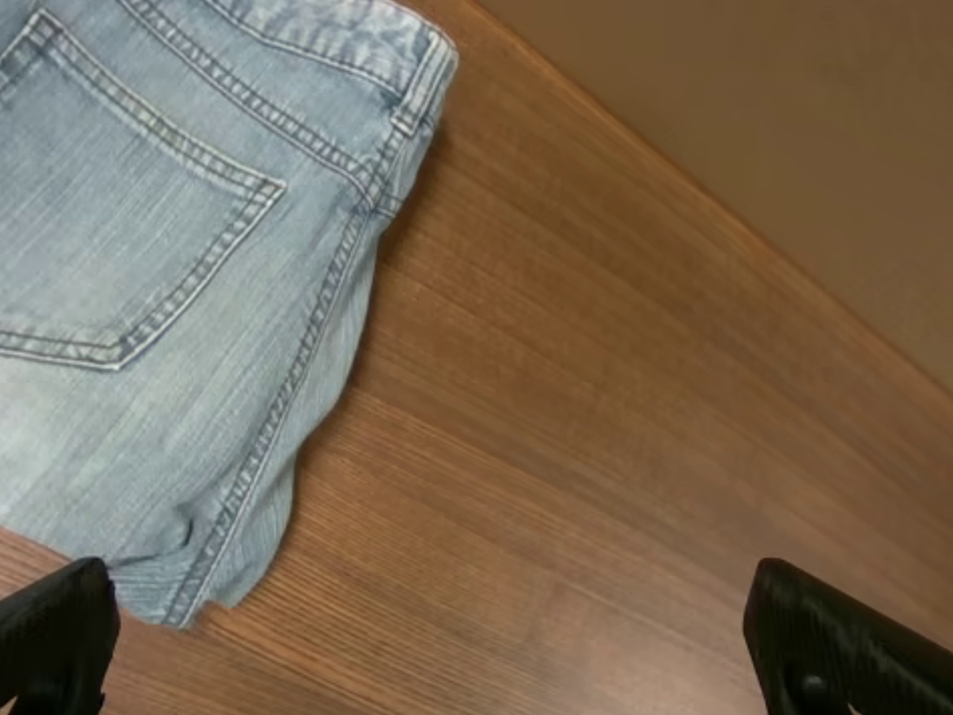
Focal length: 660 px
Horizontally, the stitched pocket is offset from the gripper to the left.
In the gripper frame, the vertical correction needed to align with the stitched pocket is 0.5 centimetres up.
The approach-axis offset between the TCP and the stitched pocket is 20.7 centimetres.
